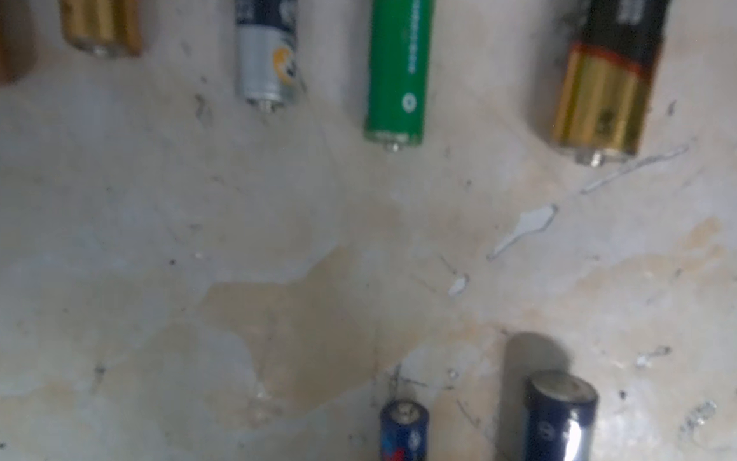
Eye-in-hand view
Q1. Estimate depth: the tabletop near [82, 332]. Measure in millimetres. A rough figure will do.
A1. ~90 millimeters

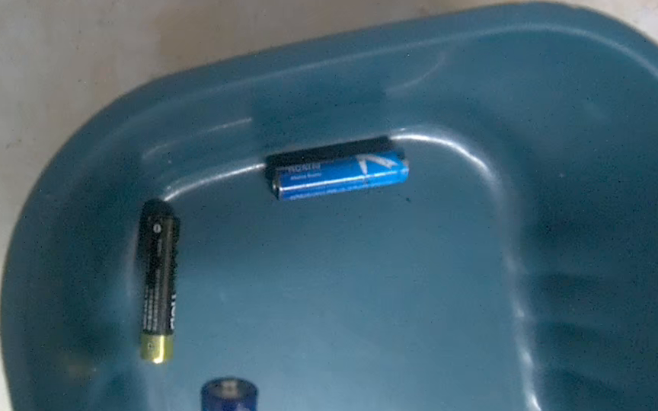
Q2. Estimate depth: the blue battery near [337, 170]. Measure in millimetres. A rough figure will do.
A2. ~165 millimeters

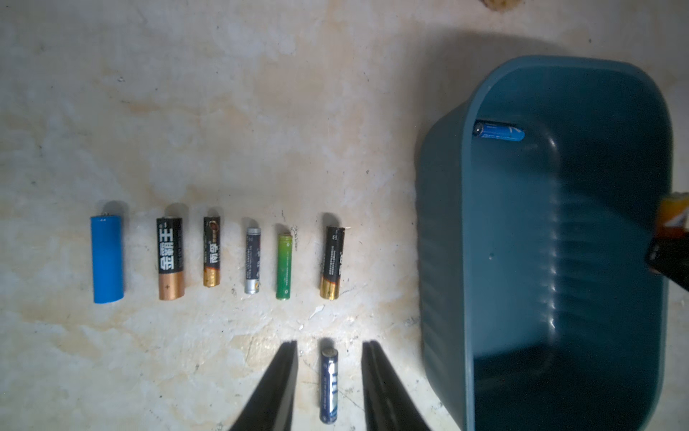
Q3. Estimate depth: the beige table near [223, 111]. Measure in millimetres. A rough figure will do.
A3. ~162 millimeters

